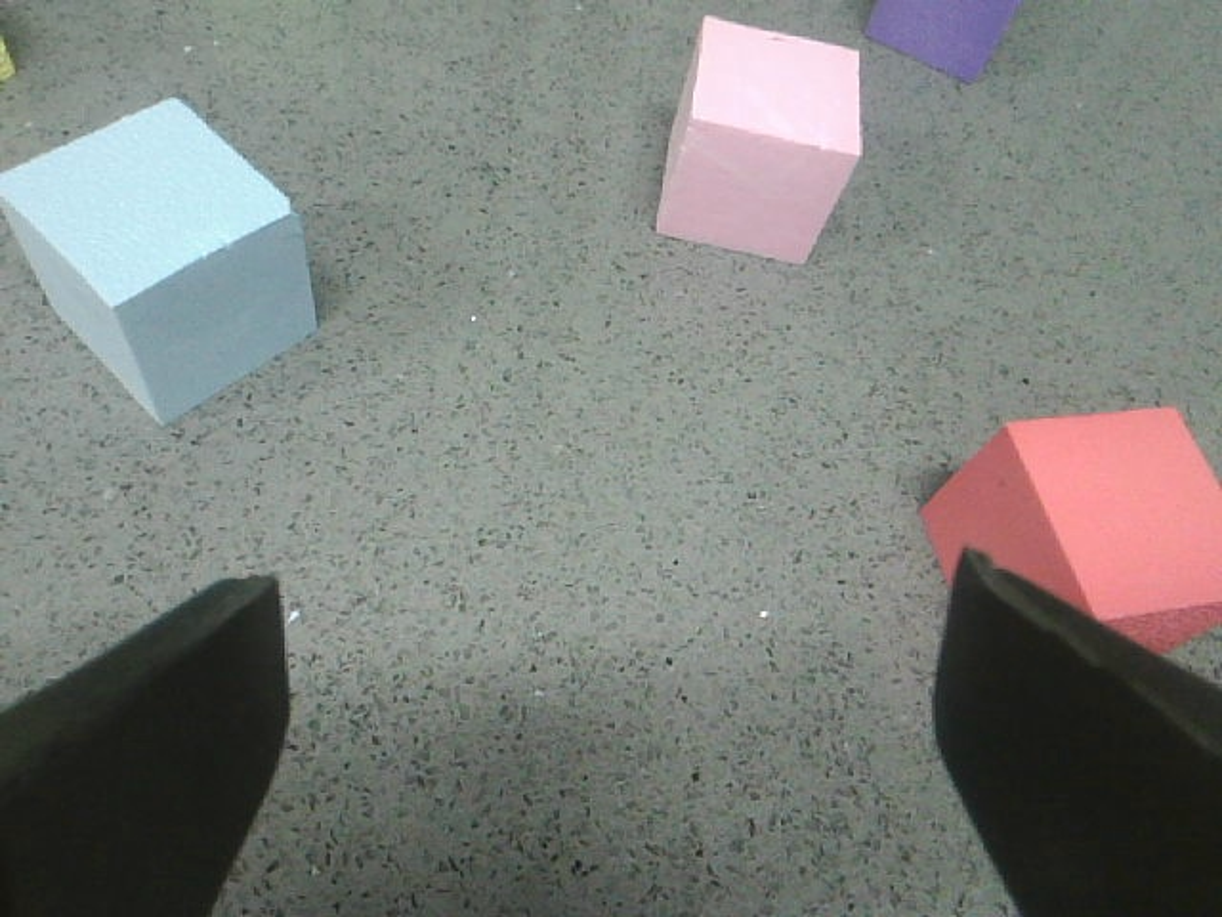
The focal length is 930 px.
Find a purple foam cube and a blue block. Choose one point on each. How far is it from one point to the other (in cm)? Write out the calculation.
Purple foam cube: pixel (951, 37), depth: about 45.1 cm
Blue block: pixel (167, 253), depth: about 26.1 cm
Difference in the image plane: about 31.6 cm
Depth difference = 45.1 - 26.1 = 19.0 cm
Straight-line distance = sqrt(difference in the image plane^2 + depth difference^2) = sqrt(31.6^2 + 19.0^2) = 36.9 cm
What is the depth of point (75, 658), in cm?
25.8
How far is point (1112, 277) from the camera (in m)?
0.406
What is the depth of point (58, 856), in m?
0.064
